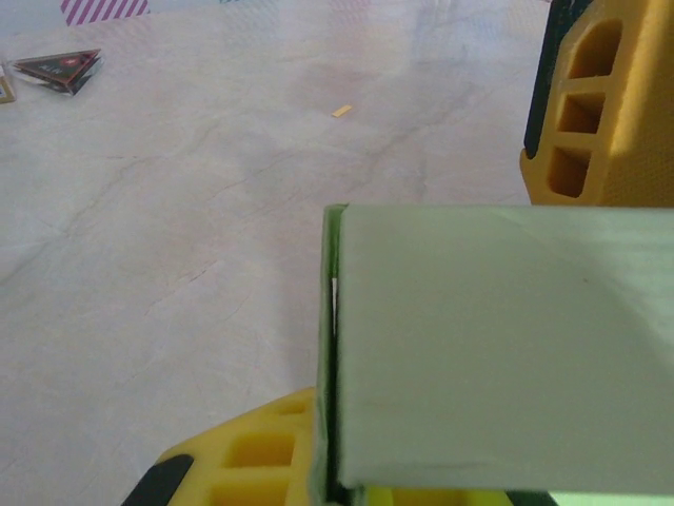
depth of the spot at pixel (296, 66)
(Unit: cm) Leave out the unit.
35.6
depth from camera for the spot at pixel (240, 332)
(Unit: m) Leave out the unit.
0.163
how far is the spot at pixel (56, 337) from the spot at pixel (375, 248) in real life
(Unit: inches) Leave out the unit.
6.0
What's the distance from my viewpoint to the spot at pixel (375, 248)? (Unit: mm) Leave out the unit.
57
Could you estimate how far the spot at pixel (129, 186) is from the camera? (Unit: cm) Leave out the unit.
22.6
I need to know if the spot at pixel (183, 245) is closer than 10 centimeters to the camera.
no
